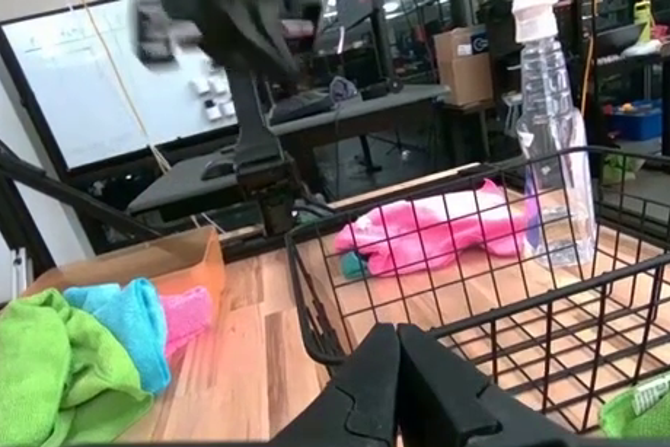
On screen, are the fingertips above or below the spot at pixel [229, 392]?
Above.
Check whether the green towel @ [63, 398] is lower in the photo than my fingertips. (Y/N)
Y.
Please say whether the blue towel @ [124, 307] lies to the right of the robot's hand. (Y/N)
N.
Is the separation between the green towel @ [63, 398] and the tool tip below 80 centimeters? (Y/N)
Y.
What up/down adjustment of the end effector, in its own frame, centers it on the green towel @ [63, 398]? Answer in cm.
18.1 centimeters down.
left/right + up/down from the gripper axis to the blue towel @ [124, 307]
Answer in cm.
22.8 centimeters left, then 13.9 centimeters down.
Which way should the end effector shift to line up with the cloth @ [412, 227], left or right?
Right.
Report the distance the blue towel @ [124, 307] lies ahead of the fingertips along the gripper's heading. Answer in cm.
30.4 centimeters.
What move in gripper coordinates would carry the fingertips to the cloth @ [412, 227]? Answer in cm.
5.5 centimeters right, then 9.8 centimeters down, then 43.0 centimeters forward.
